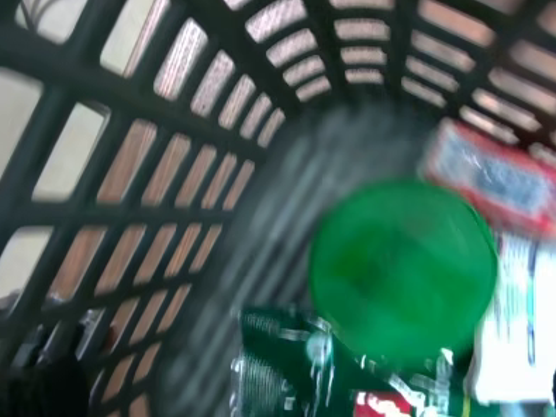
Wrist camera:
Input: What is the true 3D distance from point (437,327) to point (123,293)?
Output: 117 mm.
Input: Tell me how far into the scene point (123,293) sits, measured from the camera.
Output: 181 mm.
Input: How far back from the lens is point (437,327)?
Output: 149 mm.
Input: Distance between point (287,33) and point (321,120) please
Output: 78 mm.
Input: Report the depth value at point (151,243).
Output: 178 mm.
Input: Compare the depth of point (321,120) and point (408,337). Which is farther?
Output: Point (321,120).
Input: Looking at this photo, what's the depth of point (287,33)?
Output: 166 mm.
